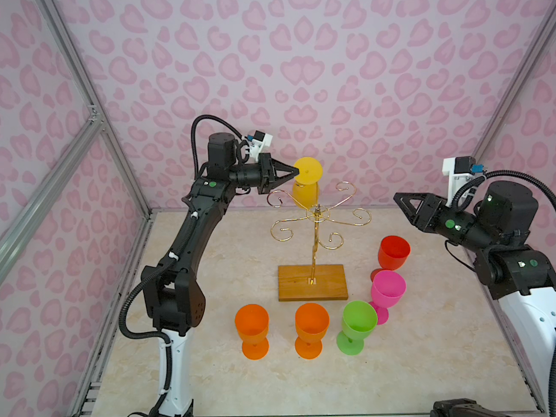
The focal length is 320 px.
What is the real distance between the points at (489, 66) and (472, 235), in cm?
62.0
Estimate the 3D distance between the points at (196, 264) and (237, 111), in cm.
56.7
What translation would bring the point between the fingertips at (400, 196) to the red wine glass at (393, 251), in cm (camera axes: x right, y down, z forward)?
7.5, 12.6, 25.6
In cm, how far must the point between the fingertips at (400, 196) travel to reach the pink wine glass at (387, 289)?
27.3
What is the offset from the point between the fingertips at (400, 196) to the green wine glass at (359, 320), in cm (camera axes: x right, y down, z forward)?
-4.4, 30.0, 16.3
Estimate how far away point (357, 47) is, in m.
0.85
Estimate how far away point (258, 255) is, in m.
1.09
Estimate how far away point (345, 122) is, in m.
1.00
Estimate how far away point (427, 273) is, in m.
1.04
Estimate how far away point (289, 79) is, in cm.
90.4
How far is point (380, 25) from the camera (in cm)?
80.6
